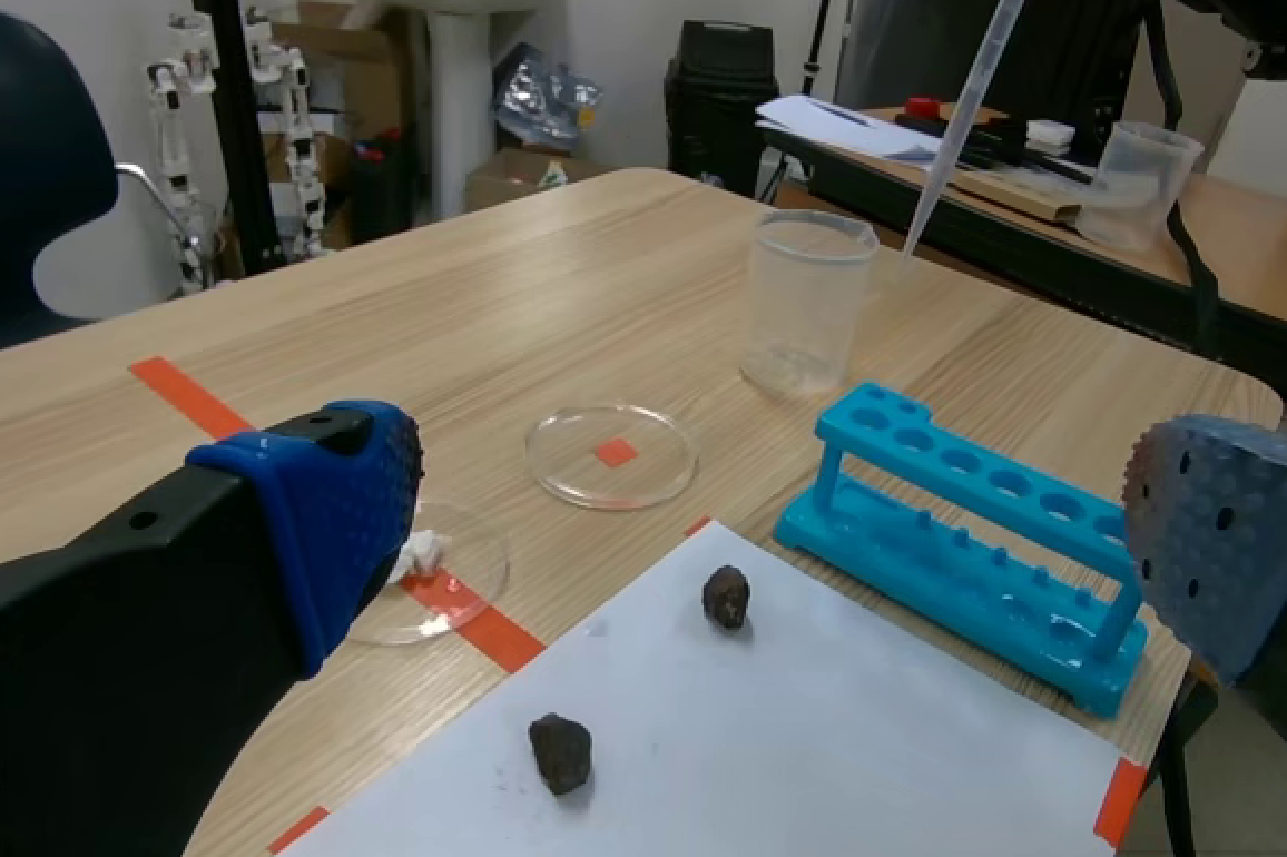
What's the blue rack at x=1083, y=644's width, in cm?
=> 7.8 centimeters, roughly.
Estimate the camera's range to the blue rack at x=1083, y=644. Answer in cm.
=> The blue rack at x=1083, y=644 sits about 36.8 centimeters away.
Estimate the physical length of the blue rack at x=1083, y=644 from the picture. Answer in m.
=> Probably 0.160 meters.
